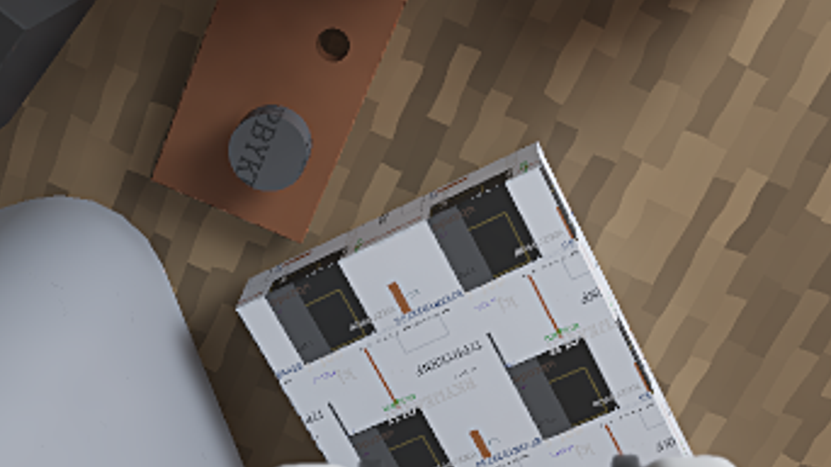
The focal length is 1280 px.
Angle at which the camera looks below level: 70 degrees
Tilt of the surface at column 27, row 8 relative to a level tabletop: 90 degrees
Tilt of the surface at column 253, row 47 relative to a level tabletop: 0 degrees
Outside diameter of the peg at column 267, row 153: 3 centimetres
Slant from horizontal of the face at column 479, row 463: 0 degrees
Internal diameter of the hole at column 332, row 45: 1 centimetre
